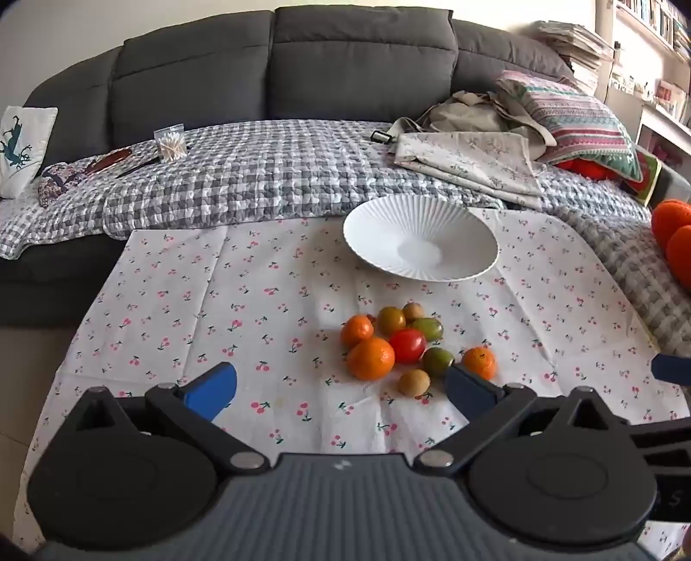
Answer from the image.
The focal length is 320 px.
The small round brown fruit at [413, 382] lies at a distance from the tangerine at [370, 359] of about 4.5cm.
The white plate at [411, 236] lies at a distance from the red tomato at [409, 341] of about 21.8cm.
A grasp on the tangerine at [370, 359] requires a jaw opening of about 4.4cm.
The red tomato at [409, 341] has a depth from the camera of 30.7cm.
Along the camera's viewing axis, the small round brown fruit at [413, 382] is 27.9cm out.
